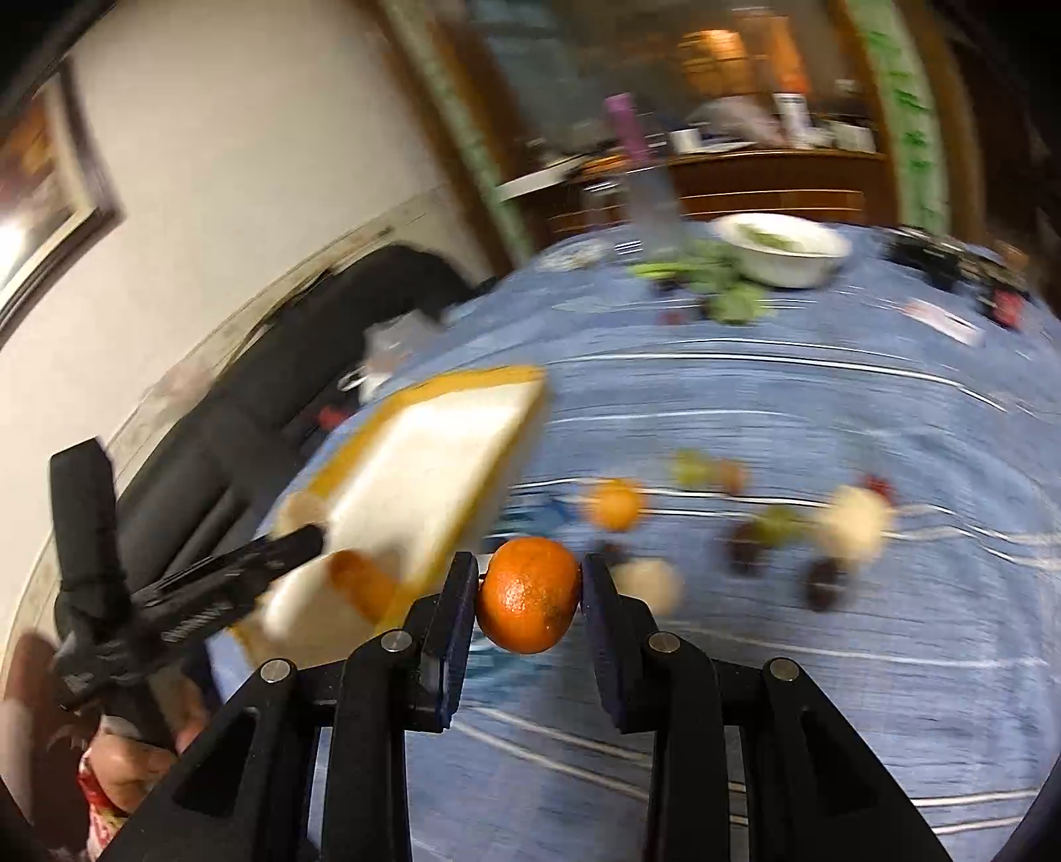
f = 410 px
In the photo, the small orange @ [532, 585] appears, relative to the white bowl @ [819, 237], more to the left.
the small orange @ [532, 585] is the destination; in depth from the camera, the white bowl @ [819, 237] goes closer
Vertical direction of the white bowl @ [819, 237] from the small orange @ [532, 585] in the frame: up
